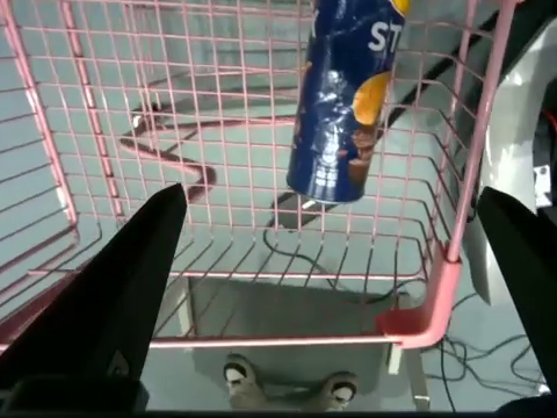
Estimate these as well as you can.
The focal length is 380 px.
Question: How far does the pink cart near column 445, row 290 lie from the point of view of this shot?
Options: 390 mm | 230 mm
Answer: 230 mm

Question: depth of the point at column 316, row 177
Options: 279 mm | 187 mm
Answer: 279 mm

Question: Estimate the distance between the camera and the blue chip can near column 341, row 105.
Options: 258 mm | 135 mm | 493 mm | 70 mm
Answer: 258 mm

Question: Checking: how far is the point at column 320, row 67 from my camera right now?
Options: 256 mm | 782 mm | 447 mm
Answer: 256 mm

